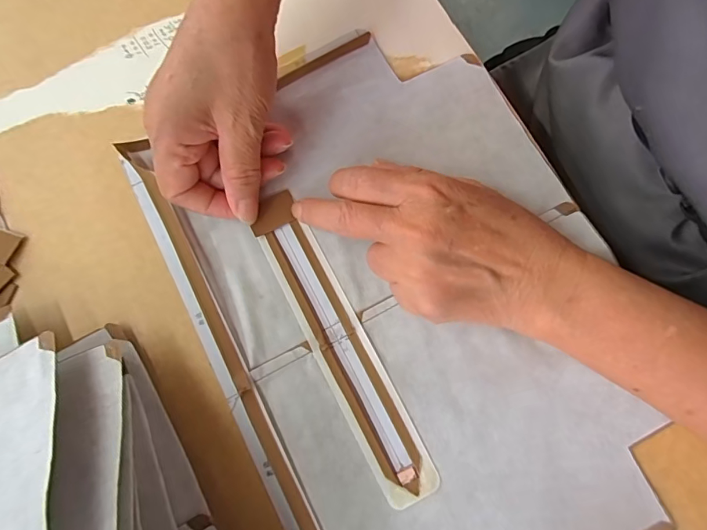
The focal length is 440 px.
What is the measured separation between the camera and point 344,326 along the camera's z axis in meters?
0.268

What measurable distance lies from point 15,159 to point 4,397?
0.166m

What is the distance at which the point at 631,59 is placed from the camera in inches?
8.51

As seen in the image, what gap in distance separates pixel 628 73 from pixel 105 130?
32.4 cm

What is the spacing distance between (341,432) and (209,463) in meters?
0.080

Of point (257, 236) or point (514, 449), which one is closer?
point (514, 449)

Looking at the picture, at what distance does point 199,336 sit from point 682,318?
10.41 inches

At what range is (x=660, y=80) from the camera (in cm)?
20.0

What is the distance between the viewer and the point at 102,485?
202 mm

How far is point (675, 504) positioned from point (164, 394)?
300mm

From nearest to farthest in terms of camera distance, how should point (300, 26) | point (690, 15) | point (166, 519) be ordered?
1. point (690, 15)
2. point (166, 519)
3. point (300, 26)

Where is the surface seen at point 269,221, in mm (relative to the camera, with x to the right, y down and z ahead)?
(-53, -28, 284)

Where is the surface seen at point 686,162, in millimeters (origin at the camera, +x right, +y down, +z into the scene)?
(164, -50, 206)

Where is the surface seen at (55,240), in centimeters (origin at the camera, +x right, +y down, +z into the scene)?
(-19.4, -1.6, 29.5)

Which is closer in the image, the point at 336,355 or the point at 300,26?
the point at 336,355

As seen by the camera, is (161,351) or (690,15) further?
(161,351)

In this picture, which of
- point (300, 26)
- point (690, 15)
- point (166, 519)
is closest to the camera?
point (690, 15)

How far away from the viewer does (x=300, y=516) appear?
0.824ft

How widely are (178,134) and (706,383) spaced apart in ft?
0.946

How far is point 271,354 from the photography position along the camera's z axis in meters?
0.266

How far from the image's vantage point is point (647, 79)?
0.206 meters

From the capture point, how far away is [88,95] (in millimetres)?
312

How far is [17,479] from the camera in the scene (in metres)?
0.201
